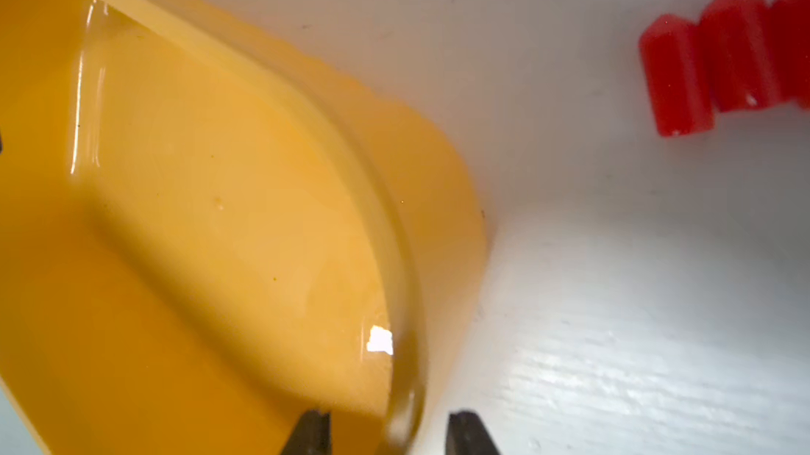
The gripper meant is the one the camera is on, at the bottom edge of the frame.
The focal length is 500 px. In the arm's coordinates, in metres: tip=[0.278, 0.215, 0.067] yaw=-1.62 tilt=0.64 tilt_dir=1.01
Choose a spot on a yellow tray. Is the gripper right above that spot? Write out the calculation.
Yellow tray: at (209, 249)
Where the gripper would land: (379, 439)
Error right in the image: about -0.124 m
Error up in the image: about -0.006 m (measured parallel to the ground, though from here the point appears above the landing spot)
Image right, in the arm's axes = (cos(yaw), sin(yaw)) = (cos(-1.62), sin(-1.62)) = (-0.049, -0.999)
Image up, in the arm's axes = (-sin(yaw), cos(yaw)) = (0.999, -0.049)
Move = error right * image right + error up * image up = -0.124 * (-0.049, -0.999) + (-0.006) * (0.999, -0.049) = (0.000, 0.124) m
New position = tip + move = (0.278, 0.215) + (0.000, 0.124) = (0.278, 0.339) m
Length of the move = sqrt(0.000^2 + 0.124^2) = 0.124 m
Lined up (within 0.02 m)? 0.124 >= 0.02, so no
